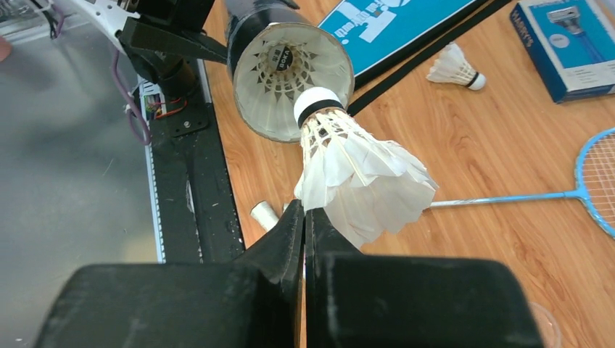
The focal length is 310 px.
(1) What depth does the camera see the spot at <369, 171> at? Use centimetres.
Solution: The z-distance from the camera to the spot at <369, 171> is 12.0 cm.
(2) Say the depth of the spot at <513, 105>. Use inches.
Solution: Along the camera's viewing axis, the spot at <513, 105> is 19.3 in out.
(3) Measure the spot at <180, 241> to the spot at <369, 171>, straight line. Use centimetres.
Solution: The direct distance between the spot at <180, 241> and the spot at <369, 171> works out to 41.7 cm.
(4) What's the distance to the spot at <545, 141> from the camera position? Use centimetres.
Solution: The distance from the camera to the spot at <545, 141> is 46.2 cm.
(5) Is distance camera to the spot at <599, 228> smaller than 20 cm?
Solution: No.
